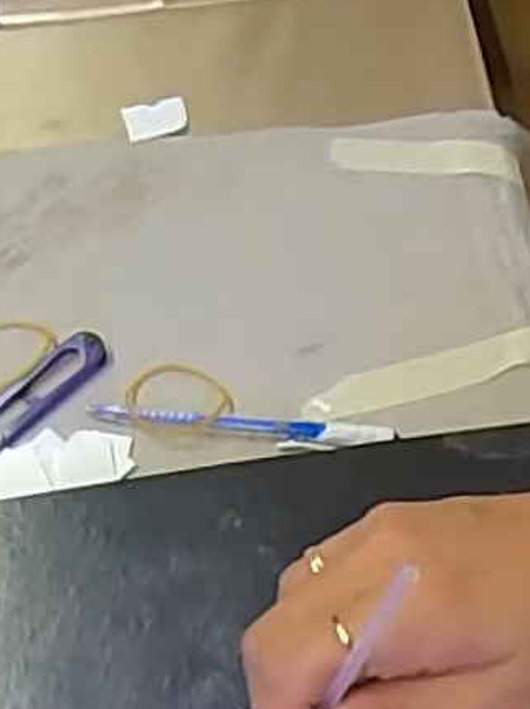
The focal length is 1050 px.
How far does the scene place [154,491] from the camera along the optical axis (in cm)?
41.1

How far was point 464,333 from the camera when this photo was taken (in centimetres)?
47.0

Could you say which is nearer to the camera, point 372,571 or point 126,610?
point 372,571

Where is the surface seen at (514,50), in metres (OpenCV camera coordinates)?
(0.356, -0.429, 1.577)

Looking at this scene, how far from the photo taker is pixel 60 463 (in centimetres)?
43.8

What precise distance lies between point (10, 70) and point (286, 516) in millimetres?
297

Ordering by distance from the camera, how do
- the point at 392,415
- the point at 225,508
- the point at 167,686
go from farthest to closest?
the point at 392,415, the point at 225,508, the point at 167,686

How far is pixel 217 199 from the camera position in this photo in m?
0.520

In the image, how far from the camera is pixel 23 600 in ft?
1.271

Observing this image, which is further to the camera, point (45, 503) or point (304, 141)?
point (304, 141)

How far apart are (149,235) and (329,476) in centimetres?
16.4

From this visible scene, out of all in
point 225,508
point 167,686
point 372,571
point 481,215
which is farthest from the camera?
point 481,215

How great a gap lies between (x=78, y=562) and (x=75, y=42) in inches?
12.26

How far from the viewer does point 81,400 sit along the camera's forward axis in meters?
0.455

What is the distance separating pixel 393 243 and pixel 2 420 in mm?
198

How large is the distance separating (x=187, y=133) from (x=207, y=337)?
122mm

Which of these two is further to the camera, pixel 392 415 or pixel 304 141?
pixel 304 141

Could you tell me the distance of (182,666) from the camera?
37.1 cm

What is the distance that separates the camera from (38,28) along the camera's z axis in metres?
0.596

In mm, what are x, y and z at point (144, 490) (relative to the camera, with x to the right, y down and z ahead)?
(-48, 54, 411)

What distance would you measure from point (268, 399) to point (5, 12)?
0.301 m

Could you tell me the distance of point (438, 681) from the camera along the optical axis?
270 mm

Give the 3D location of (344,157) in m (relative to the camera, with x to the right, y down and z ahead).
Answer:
(0.038, -0.094, 0.527)
